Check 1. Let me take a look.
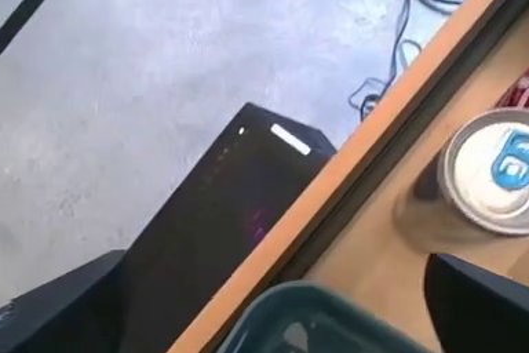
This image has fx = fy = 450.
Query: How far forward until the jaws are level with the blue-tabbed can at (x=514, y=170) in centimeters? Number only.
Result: 7.5
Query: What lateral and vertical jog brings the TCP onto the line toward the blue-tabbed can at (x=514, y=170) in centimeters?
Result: 10.6 to the right; 0.5 up
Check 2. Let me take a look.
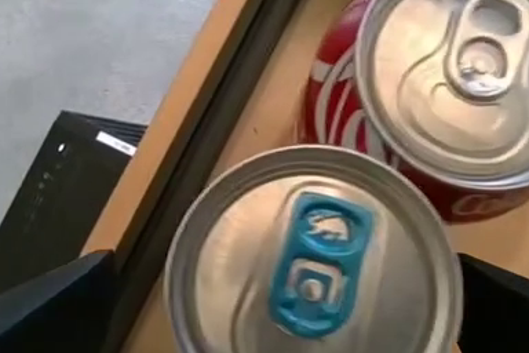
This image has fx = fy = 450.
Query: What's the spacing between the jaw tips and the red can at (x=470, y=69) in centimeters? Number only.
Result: 6.4
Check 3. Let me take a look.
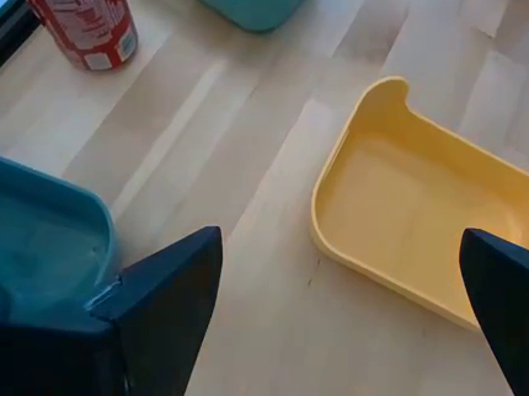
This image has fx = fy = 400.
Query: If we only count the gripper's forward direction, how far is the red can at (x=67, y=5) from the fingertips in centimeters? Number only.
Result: 19.2
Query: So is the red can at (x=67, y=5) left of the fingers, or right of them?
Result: left
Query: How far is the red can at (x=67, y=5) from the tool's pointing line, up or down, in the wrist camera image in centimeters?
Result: 7.4 up
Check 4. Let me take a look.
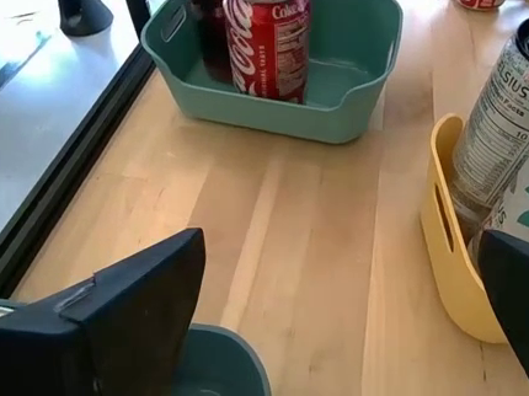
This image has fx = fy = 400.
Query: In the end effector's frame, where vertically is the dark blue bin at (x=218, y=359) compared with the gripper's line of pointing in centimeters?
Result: 10.2 down
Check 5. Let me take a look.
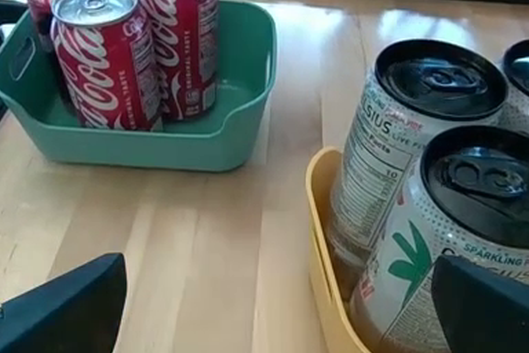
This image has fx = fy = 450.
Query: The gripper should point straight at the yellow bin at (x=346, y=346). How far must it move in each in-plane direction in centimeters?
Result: 5.0 to the right; 9.0 down
